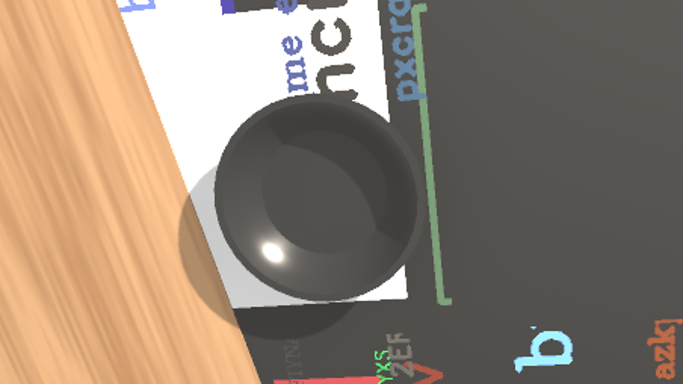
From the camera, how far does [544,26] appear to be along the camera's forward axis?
0.824 ft

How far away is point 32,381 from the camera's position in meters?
0.32

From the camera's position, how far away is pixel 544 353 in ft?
0.92

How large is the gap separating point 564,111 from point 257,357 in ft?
0.52

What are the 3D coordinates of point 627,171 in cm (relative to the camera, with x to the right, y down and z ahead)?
(10.6, -0.8, 25.8)

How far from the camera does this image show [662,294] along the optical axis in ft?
0.88

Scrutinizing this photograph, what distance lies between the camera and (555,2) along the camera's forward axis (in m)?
0.25

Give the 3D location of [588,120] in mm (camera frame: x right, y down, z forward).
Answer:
(90, -26, 256)

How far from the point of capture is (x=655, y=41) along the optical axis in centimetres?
24.7

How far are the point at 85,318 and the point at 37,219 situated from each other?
0.05m

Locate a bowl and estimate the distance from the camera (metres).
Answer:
[319,197], 0.274 metres

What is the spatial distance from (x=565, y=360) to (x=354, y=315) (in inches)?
3.41

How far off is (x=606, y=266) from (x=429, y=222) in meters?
0.07

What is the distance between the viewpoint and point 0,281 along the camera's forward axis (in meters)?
0.31

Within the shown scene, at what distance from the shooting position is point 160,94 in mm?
278
